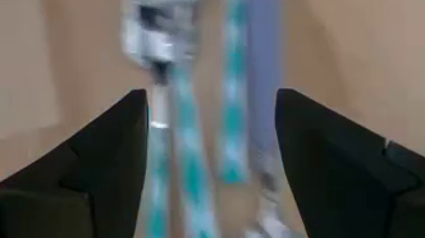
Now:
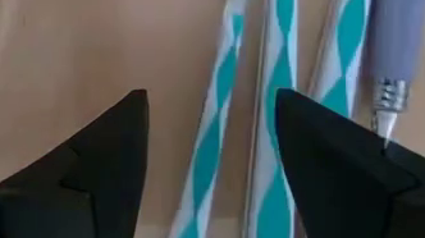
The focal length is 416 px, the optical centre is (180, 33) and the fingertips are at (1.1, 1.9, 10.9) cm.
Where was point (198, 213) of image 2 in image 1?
out of view
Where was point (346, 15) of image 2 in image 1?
[231, 114]
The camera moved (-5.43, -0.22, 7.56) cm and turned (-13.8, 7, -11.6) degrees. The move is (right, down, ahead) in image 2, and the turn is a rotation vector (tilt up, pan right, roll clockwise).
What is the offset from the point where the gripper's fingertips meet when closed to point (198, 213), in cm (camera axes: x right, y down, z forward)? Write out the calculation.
Match in image 1: out of view, so can't triangulate
Estimated depth ≈ 12.2 cm
Right of the camera = (x - centre x) · depth / focal length = (198 - 180) · 12.2 / 416 = 0.5 cm
Down from the camera = (y - centre y) · depth / focal length = (213 - 33) · 12.2 / 416 = 5.3 cm
Offset = (right, down, depth) - fingertips = (0.5, 5.3, 12.2) - (1.1, 1.9, 10.9) = (-0.6, 3.4, 1.3) cm
Between the fingers? no
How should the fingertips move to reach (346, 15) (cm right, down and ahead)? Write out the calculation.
Match in image 1: (231, 114)
Lens distortion: small
Without the rotation = (231, 114) rotated by (13.8, -7, 11.6) degrees = (173, 16)
Shift in x = 173 - 346 = -173 px
Pixels from centre = 173 - 180 = -7 px
Depth = (focal length · move right - pixels from centre · move ahead) / shift = (416 · (-5.43) - (-7) · 7.56) / (-173) = (-2258.88 - (-52.92)) / (-173) = -2205.96 / (-173) = 12.8 cm
Right of the camera = (x - centre x) · depth / focal length = (346 - 180) · 12.8 / 416 = 5.1 cm
Down from the camera = (y - centre y) · depth / focal length = (15 - 33) · 12.8 / 416 = -0.6 cm
Offset = (right, down, depth) - fingertips = (5.1, -0.6, 12.8) - (1.1, 1.9, 10.9) = (4.0, -2.5, 1.9) cm
Between the fingers? no
